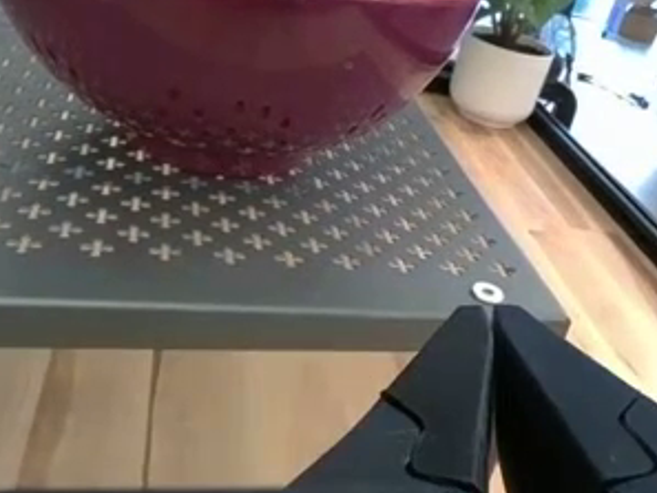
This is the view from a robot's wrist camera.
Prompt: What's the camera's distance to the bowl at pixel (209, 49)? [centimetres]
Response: 16.1 cm.

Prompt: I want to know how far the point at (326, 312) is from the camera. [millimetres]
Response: 177 mm.

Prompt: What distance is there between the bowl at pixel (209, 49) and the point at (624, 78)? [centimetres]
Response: 503.1 cm.

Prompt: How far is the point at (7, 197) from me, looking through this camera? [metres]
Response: 0.197 m.

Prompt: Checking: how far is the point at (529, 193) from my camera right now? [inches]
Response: 23.9 in.

